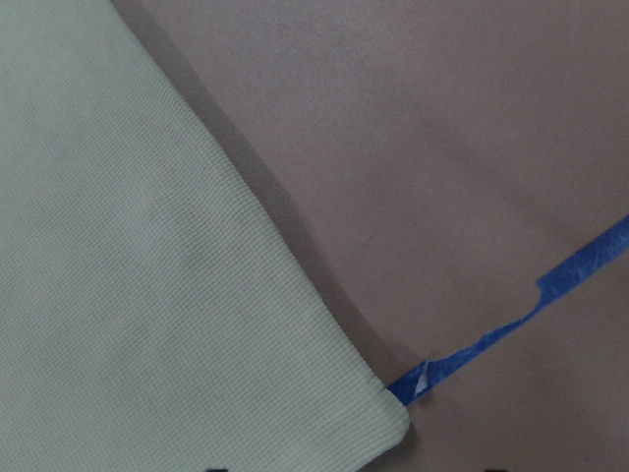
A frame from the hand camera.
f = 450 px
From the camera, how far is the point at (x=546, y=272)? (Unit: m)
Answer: 0.174 m
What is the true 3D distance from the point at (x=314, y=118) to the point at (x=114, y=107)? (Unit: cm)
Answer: 10.1 cm
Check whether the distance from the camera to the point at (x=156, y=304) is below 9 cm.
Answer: no
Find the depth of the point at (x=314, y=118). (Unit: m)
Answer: 0.202 m
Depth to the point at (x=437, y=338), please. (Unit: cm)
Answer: 17.9 cm
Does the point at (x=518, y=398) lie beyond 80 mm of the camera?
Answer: yes
